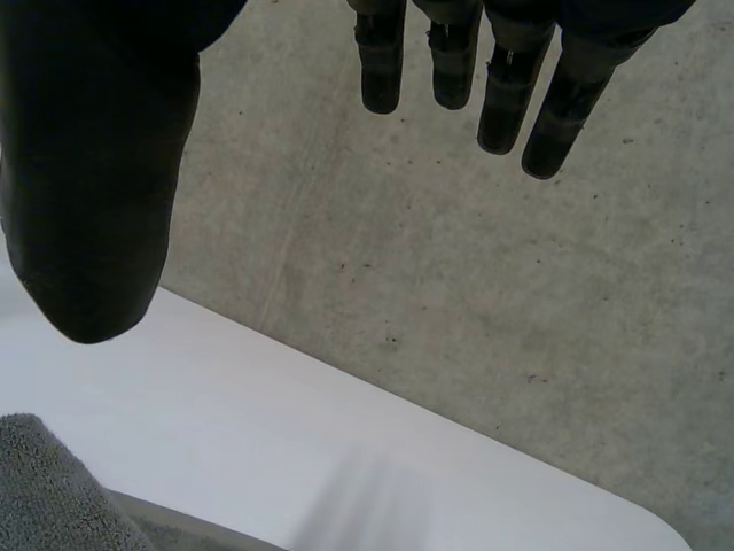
Prompt: At what distance from the camera does the point at (235, 45) appear? Roughly is fine.
Response: 692 mm

Prompt: At what distance from the camera does the point at (284, 132) appear? Roughly is fine.
Response: 688 mm

Prompt: At what distance from the camera does the point at (660, 243) appear? Roughly is fine.
Response: 577 mm

Prompt: At what distance from the camera does the point at (726, 249) appear? Roughly is fine.
Response: 559 mm

Prompt: At what distance from the camera does the point at (633, 495) appear? Roughly is fine.
Response: 617 mm

Prompt: At what distance from the camera does the point at (421, 74) appear? Roughly is fine.
Response: 628 mm

